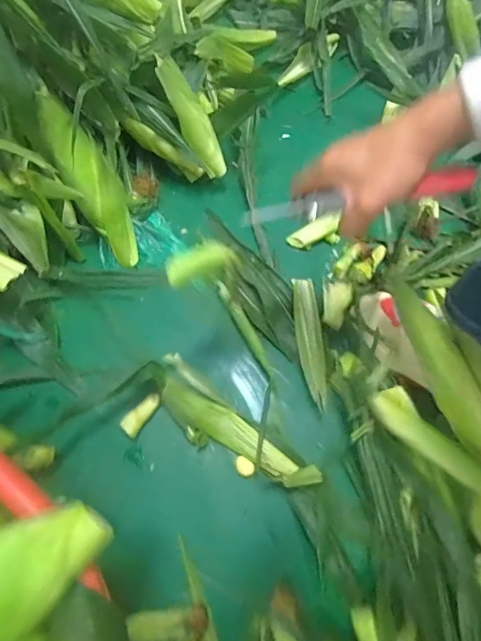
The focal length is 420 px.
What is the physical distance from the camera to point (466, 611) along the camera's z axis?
1.270 feet

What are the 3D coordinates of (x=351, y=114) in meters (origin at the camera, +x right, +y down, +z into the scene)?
(0.189, -0.351, 0.709)

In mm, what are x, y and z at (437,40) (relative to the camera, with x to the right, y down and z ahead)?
(344, -491, 728)

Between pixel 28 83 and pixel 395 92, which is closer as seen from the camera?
pixel 28 83

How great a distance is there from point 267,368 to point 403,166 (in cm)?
29.9

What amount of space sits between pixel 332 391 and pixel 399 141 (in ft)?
0.957

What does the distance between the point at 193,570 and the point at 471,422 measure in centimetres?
32.7

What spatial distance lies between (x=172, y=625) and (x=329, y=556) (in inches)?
6.84

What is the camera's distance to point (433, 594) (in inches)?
15.68

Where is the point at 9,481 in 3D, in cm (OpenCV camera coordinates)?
(-16.8, 11.7, 30.4)

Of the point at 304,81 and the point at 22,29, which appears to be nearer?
the point at 22,29

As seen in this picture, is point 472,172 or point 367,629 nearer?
point 472,172

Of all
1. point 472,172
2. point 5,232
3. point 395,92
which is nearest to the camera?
point 472,172

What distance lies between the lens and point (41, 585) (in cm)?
24.8

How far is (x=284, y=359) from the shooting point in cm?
53.7

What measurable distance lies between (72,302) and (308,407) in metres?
0.344

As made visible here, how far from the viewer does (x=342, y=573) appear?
43.9 cm

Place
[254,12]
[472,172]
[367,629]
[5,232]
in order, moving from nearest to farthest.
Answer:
[472,172] → [367,629] → [5,232] → [254,12]

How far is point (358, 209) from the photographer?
31.9 centimetres

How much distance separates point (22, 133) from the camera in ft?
1.601

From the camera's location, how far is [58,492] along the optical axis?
46.8 centimetres

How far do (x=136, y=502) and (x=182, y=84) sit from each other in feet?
1.763

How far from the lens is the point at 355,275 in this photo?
1.890 ft
